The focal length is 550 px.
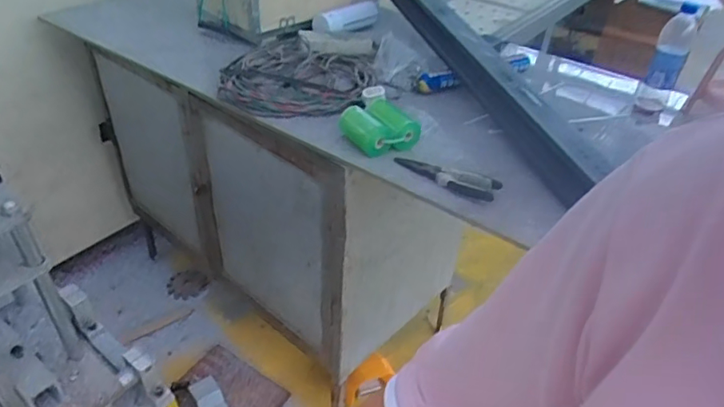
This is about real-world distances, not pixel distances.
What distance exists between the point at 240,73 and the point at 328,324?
631 mm

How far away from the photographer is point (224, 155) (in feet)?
4.25

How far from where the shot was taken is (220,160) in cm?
132.9

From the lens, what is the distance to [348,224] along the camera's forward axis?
1.12 metres

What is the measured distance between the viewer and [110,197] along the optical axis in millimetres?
1977

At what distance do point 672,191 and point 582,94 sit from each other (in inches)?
42.12

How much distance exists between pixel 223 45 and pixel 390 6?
0.54 meters

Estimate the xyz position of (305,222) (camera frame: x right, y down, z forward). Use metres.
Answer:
(-0.124, 0.041, 1.209)

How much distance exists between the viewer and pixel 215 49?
1.30m

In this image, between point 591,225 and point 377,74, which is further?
point 377,74

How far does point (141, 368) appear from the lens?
2.600 ft

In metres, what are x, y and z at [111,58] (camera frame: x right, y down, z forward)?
(-0.622, -0.360, 1.361)

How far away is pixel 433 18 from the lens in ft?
4.20

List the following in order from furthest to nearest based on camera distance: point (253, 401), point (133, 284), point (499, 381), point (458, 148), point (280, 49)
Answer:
1. point (133, 284)
2. point (253, 401)
3. point (280, 49)
4. point (458, 148)
5. point (499, 381)

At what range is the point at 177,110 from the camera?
1.30 metres

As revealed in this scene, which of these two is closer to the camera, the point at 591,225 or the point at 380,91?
the point at 591,225

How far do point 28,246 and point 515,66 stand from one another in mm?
1004

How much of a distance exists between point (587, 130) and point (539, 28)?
1.11 m

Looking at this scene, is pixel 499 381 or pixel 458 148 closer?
pixel 499 381

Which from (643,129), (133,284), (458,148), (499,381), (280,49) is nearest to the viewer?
(499,381)

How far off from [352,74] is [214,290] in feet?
3.61

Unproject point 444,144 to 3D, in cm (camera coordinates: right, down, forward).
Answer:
(15.6, -11.2, 103.5)

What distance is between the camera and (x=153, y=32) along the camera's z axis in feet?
4.32
